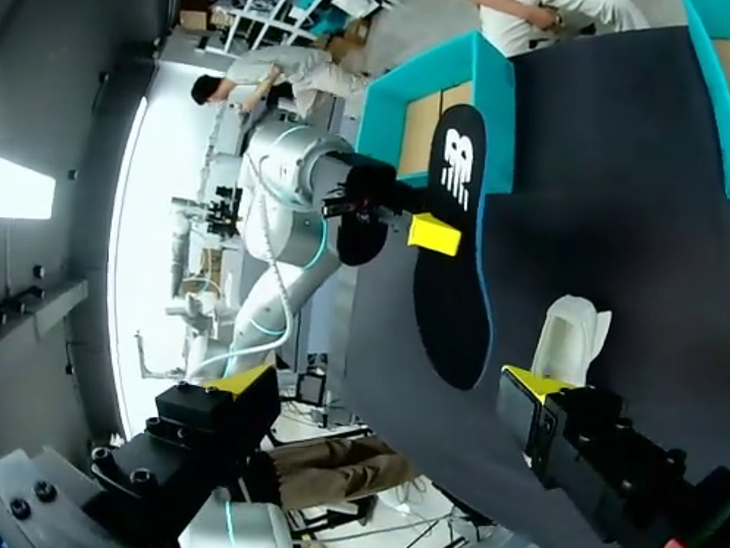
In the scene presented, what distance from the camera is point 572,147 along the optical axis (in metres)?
0.407

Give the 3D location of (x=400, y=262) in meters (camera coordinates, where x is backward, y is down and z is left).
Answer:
(-0.777, -0.030, -0.089)

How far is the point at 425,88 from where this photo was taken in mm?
681

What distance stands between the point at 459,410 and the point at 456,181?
1.703 ft

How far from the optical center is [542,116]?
1.481 feet

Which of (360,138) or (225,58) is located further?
(225,58)

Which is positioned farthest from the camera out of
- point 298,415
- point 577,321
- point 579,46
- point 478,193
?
point 298,415

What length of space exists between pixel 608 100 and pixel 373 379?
85.9 centimetres

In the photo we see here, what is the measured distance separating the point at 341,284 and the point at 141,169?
4319 millimetres

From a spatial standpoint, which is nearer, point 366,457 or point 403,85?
point 403,85

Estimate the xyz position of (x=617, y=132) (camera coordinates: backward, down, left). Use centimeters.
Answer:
(-33.2, -22.4, -40.1)

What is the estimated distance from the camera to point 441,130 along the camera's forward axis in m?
0.223

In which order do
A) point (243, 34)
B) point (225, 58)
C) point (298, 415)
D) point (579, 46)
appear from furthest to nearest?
point (225, 58) > point (243, 34) > point (298, 415) > point (579, 46)

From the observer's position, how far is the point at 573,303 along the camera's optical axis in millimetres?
332

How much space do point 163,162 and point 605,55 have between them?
4.867 m

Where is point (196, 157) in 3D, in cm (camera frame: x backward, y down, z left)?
(-381.0, -164.7, 251.2)

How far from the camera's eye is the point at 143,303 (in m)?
3.793

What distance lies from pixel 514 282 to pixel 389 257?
0.374m

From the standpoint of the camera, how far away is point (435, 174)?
23.9 cm

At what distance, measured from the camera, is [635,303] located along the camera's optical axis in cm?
31.7

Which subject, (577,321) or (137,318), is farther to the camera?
(137,318)

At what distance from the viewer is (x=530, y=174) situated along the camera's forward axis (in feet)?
1.576

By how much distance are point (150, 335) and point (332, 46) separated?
4.733 m
